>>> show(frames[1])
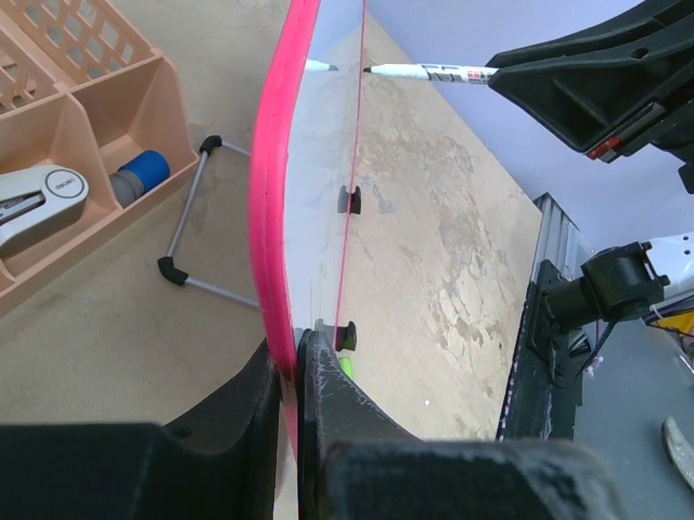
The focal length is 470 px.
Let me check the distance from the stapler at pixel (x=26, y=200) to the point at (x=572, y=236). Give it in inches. about 34 in
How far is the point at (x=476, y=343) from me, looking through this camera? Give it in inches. about 22 in
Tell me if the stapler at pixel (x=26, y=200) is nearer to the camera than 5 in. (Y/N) N
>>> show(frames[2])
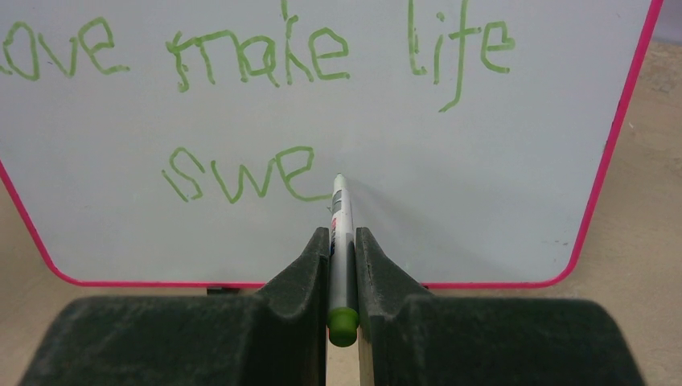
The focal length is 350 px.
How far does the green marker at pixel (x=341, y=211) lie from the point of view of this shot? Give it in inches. about 6 in
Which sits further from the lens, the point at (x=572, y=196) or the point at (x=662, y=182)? the point at (x=662, y=182)
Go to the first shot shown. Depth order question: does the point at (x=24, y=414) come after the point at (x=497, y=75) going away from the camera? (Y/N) N
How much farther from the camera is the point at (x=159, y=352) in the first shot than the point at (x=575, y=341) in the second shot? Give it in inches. 11 in
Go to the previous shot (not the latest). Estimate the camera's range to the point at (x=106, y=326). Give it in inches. about 12 in
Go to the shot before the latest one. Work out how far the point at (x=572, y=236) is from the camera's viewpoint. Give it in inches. about 35 in
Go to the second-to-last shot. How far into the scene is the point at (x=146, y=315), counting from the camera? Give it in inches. about 13 in
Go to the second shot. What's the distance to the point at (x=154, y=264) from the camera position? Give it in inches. about 11 in
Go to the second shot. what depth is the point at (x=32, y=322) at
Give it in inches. about 12 in
